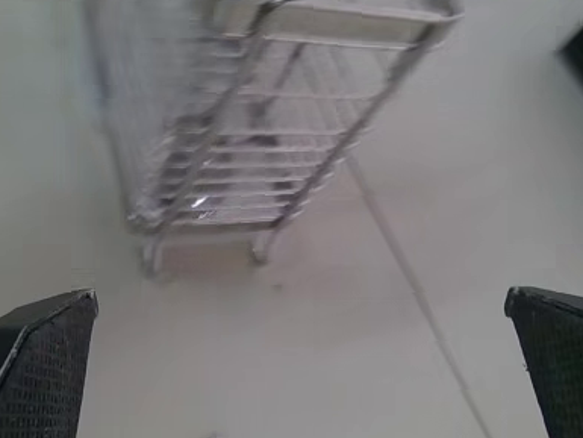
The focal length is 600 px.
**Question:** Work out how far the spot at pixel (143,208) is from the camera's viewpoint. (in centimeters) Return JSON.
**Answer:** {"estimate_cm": 25.0}

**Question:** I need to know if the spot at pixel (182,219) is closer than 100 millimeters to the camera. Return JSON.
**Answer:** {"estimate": false}

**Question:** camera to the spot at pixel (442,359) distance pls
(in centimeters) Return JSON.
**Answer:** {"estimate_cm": 30.9}

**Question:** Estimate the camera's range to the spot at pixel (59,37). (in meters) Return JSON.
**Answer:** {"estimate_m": 0.318}

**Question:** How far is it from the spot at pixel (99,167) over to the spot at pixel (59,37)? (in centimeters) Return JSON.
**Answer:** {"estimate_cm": 8.8}

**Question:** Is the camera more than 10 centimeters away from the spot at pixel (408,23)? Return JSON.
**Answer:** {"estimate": true}

